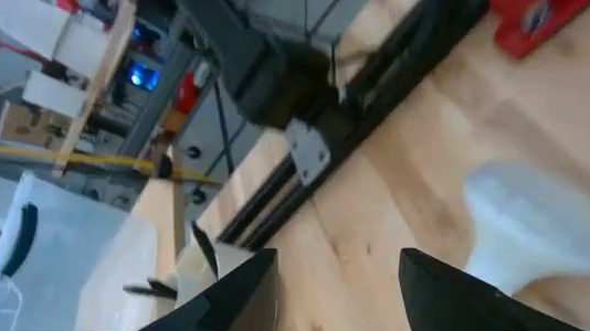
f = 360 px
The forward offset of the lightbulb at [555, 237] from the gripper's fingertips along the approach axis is 0.084 meters.
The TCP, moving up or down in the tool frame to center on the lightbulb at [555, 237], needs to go 0.032 meters down.
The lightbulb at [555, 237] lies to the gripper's right.
